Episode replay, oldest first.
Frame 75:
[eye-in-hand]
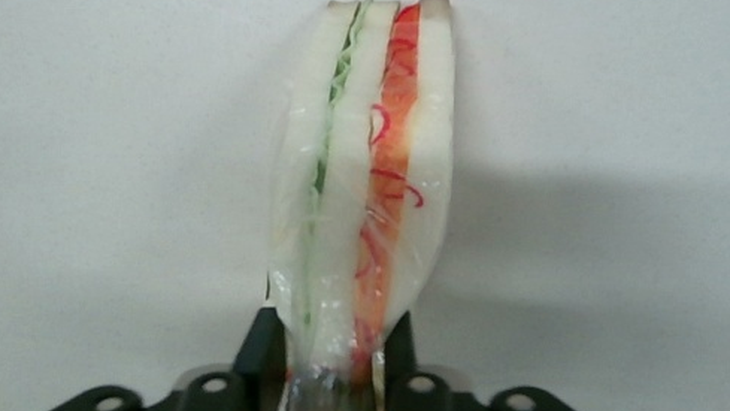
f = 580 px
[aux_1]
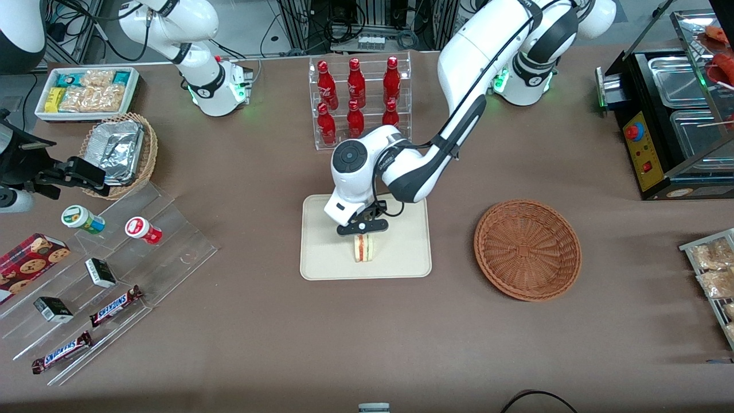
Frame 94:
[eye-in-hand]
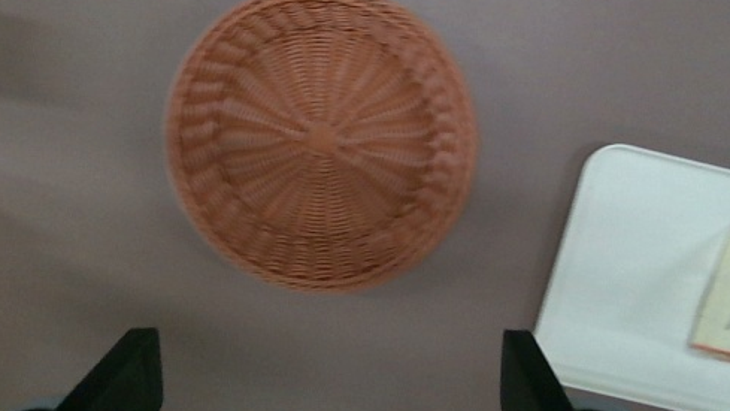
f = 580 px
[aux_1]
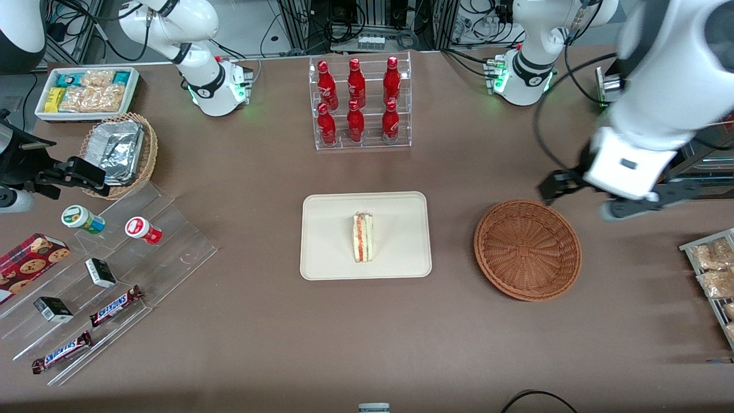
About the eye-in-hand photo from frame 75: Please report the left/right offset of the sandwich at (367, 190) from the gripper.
right by 0.9 cm
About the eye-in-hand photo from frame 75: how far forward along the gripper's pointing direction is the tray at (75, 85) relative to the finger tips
roughly 7.5 cm
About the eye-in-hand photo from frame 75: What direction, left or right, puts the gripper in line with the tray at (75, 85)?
left
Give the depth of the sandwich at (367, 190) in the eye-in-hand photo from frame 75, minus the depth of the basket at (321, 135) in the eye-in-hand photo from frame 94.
-43.9 cm
